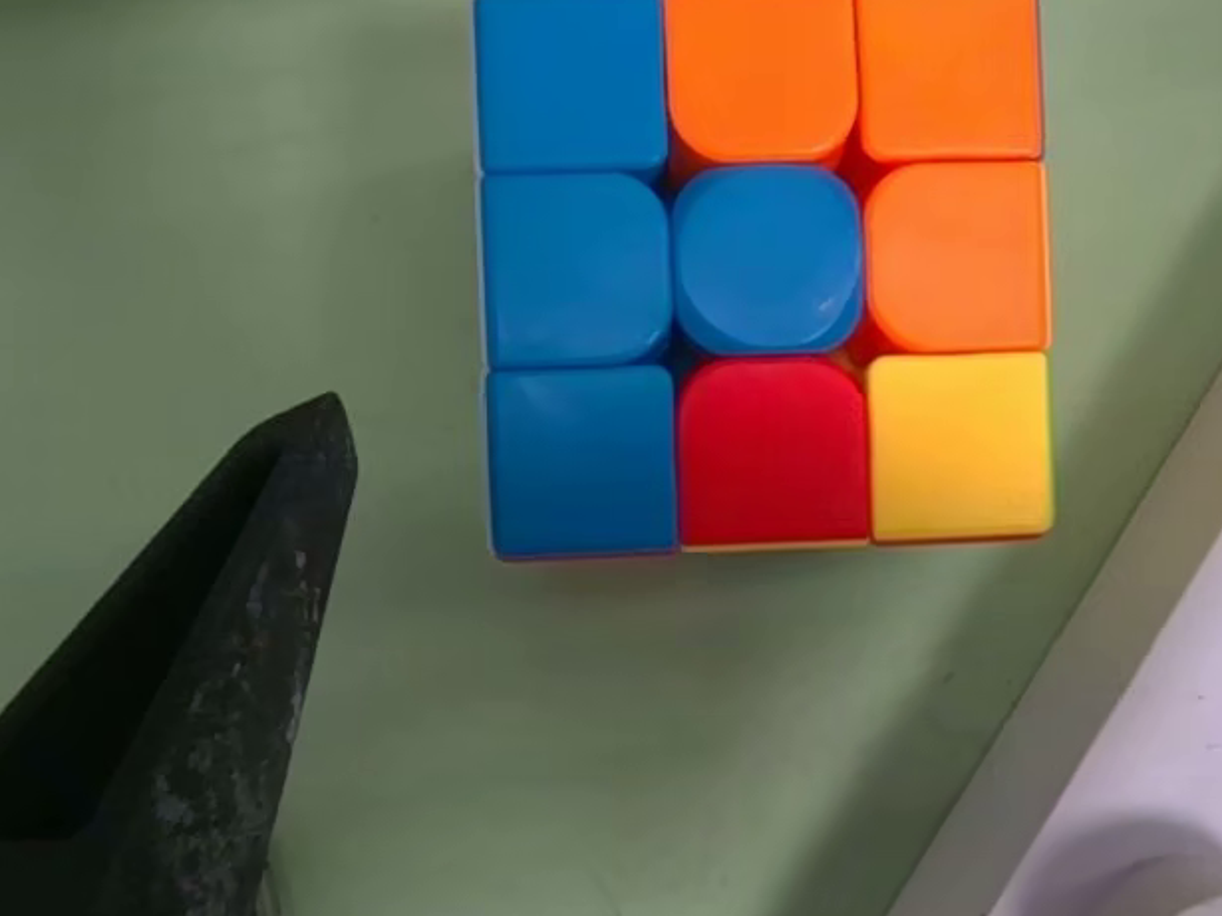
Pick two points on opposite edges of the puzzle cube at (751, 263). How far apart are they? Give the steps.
True size ≈ 5.6 cm
Endpoints: (481, 273), (1047, 254)
Apparent size = √((1047 − 481)² + (273 − 254)²) = 566 px
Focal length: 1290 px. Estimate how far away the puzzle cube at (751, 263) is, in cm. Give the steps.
Distance = focal length × true size ÷ apparent size = 1290 × 5.6 ÷ 566 = 12.8 cm
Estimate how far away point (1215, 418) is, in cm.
17.8
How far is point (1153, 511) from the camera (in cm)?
17.9
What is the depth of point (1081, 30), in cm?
18.8
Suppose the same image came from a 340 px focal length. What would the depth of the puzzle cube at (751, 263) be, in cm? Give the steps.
Distance = focal length × true size ÷ apparent size = 340 × 5.6 ÷ 566 = 3.4 cm
